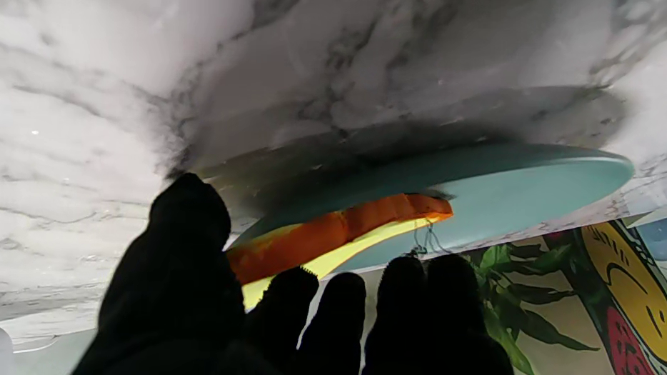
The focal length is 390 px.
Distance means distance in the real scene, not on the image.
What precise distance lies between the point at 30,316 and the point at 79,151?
1.010 feet

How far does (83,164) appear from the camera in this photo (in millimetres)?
97

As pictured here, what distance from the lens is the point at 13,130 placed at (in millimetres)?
76

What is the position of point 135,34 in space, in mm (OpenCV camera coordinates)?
(-33, -25, 61)

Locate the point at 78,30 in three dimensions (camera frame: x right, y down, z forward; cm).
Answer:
(-4.0, -2.5, 5.7)

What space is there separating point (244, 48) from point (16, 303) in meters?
0.287

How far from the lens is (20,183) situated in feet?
0.322

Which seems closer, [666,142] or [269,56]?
[269,56]

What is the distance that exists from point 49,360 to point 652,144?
3.093 ft

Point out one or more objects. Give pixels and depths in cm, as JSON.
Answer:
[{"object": "slice", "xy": [336, 232], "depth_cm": 11.1}]

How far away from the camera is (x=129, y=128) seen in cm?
8.6

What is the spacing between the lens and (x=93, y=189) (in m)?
0.112

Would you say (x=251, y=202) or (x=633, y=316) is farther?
(x=633, y=316)

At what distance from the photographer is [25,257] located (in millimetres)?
160

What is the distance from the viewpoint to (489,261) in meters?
0.809

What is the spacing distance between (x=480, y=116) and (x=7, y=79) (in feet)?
0.395

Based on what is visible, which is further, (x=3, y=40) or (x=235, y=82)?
(x=235, y=82)

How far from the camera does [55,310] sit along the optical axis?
0.306 m
